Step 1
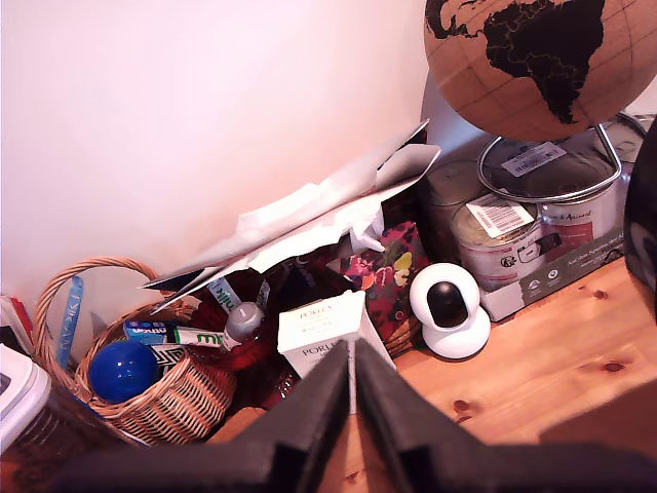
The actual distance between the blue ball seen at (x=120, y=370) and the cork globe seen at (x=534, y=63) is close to 58 cm.
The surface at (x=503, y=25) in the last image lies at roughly 41 cm from the camera.
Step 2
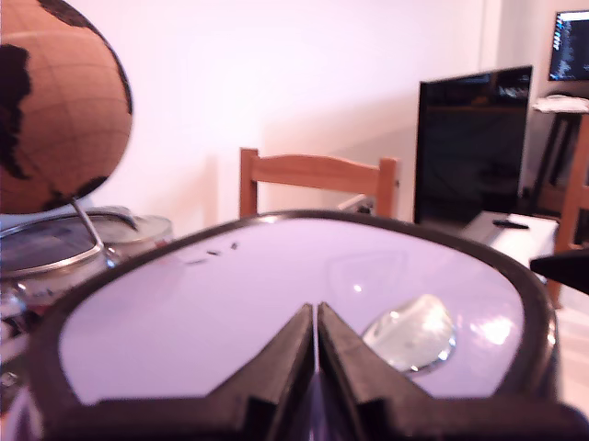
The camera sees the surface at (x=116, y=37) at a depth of 69 cm.
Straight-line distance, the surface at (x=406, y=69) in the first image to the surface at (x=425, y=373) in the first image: 40 cm.
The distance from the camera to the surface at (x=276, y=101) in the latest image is 103 cm.
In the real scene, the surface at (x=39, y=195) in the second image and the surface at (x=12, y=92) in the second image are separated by 12 cm, point to point.
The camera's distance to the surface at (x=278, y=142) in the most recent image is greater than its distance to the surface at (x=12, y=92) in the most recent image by 70 cm.
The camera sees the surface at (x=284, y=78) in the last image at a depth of 103 cm.
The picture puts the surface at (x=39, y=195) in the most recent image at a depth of 44 cm.
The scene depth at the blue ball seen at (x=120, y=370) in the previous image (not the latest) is 59 cm.
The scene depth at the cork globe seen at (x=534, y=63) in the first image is 42 cm.
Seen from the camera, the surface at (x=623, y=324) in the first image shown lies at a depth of 55 cm.
